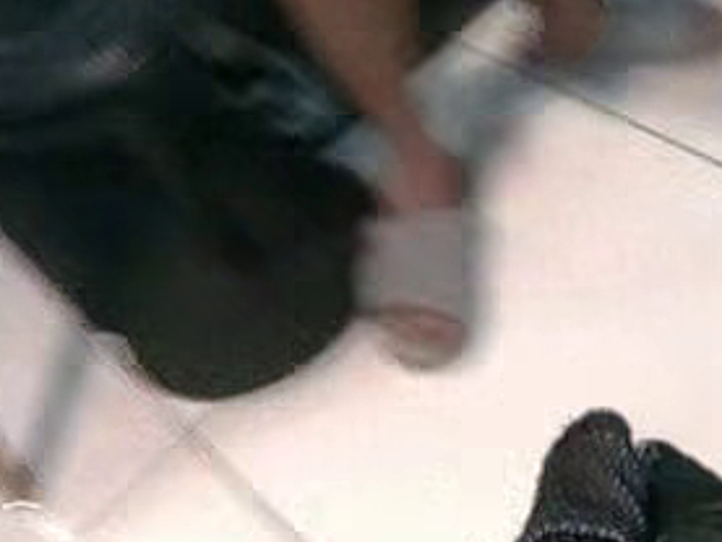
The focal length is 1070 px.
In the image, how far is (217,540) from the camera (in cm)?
96.0

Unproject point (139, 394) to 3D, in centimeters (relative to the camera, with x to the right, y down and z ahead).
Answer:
(-21.5, 12.4, 110.6)

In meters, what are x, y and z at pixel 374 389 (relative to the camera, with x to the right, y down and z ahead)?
(0.013, 0.111, 1.001)

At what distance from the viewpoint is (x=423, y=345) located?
0.992 metres

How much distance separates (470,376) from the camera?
0.961 metres

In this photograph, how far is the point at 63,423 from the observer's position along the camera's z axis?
1117mm

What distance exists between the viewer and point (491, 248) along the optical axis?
1046 mm

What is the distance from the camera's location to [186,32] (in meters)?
0.935

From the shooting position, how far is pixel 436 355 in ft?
3.246

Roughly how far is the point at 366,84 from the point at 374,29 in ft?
0.171

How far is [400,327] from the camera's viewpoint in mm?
1002

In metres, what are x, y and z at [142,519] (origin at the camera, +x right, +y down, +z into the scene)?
(-0.195, 0.227, 1.008)

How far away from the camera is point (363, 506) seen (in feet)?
3.038
